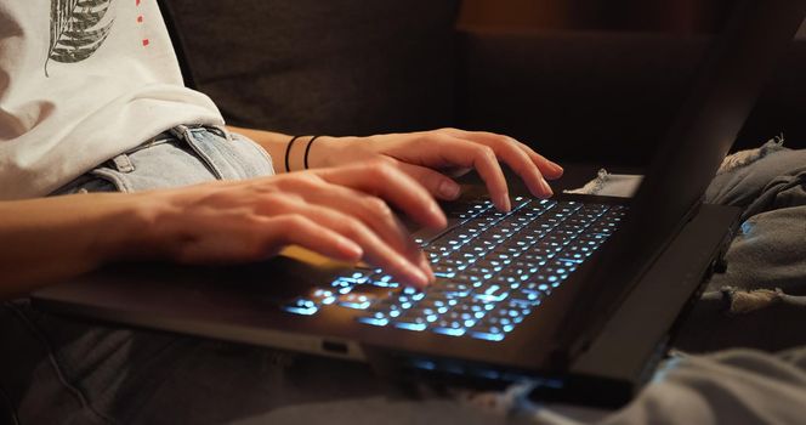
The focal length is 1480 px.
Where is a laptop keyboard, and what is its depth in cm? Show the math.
Position in the image: (477, 270)
Edge pixels: (288, 311), (623, 214)
Span in pixels = √((623 - 288)² + (311 - 214)²) = 349 px
True span ≈ 21.0 cm
Depth = focal length · true span / span in pixels = 1480 · 21.0 / 349 = 89.1 cm
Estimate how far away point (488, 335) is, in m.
0.79
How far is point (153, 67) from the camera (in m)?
1.21
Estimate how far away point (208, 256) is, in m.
0.86
